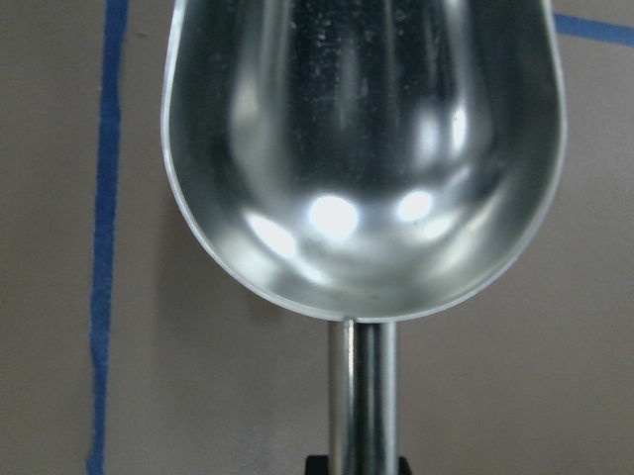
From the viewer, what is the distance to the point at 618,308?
29.0 centimetres

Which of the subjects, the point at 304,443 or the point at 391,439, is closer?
the point at 391,439

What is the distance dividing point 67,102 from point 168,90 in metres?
0.12

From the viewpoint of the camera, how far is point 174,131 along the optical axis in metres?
0.12

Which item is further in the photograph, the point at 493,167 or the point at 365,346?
the point at 493,167

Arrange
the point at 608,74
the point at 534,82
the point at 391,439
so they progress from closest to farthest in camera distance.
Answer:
the point at 391,439
the point at 534,82
the point at 608,74

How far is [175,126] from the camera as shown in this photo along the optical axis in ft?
0.41

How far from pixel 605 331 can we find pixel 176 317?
263 millimetres

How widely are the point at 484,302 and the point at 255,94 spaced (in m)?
0.20

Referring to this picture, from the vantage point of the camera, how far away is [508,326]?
0.28 meters

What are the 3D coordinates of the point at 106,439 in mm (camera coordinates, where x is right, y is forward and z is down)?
(-113, 243, 109)

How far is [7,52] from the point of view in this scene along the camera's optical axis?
0.21 meters

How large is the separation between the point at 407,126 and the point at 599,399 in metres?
0.26

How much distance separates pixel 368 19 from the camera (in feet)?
0.47

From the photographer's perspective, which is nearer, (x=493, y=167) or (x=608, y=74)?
(x=493, y=167)

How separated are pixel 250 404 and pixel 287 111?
0.18 m

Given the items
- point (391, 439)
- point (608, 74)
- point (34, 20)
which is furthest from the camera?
point (608, 74)

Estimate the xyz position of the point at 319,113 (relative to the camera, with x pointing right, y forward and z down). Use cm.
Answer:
(0.0, 14.3, -3.8)

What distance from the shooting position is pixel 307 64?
143 millimetres

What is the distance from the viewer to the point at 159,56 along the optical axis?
0.22 metres

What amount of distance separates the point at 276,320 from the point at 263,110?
13.9cm

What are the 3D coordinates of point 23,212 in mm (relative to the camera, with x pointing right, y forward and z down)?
(-141, 219, -11)

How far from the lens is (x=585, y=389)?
296 mm
